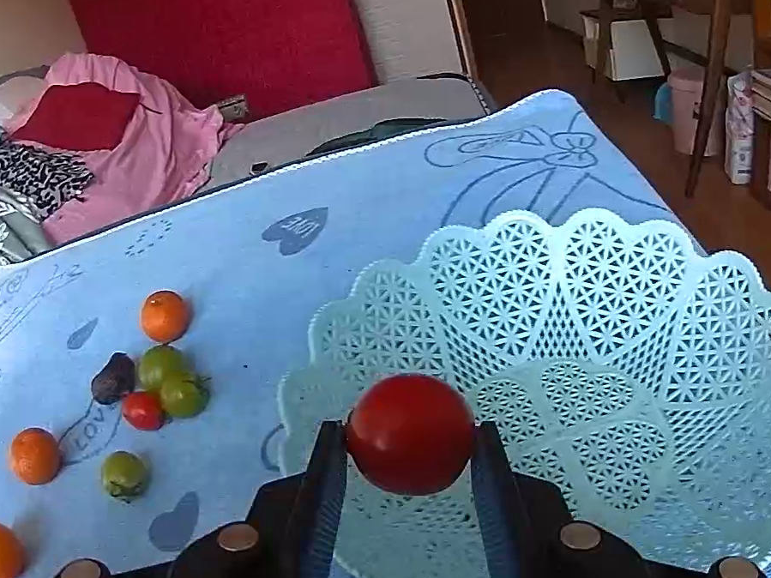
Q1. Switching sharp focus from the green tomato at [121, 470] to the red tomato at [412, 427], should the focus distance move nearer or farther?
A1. nearer

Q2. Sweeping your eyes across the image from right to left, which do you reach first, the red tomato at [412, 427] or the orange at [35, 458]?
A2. the red tomato

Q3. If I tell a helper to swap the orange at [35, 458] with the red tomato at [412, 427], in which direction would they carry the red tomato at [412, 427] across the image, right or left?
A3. left

